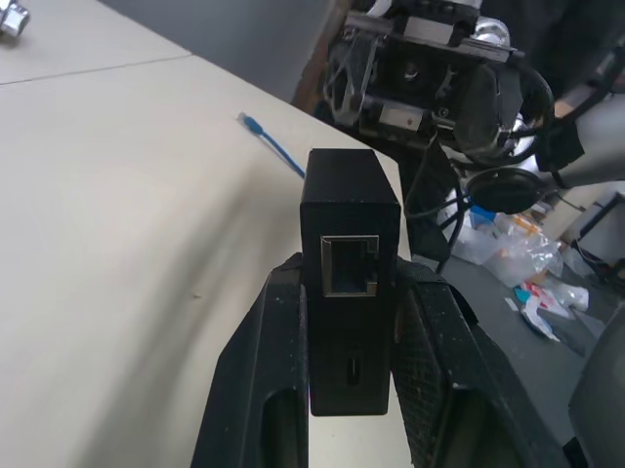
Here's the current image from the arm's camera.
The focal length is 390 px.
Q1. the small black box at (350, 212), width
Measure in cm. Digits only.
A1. 1.8

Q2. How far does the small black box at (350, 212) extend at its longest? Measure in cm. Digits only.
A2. 7.0

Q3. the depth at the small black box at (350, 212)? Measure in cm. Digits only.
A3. 7.5

